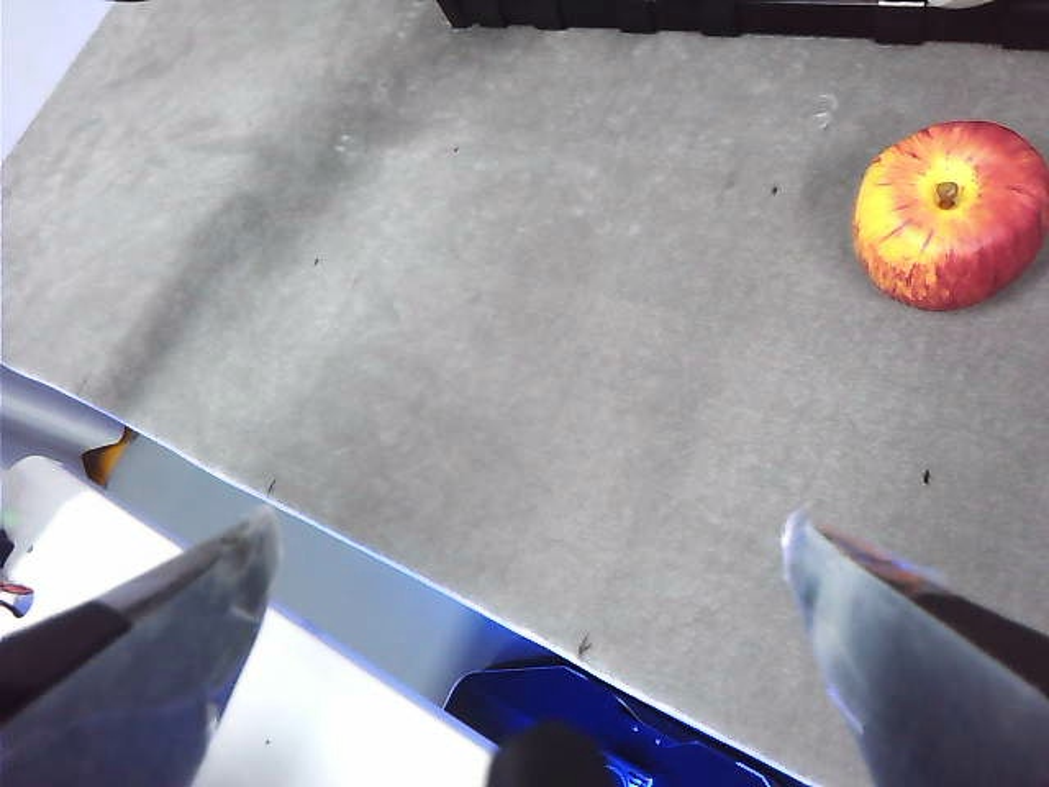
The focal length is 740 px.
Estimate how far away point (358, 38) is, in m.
0.596
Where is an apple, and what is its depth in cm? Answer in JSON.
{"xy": [949, 215], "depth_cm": 28.2}
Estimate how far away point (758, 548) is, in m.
0.324
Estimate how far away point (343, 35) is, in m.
0.607
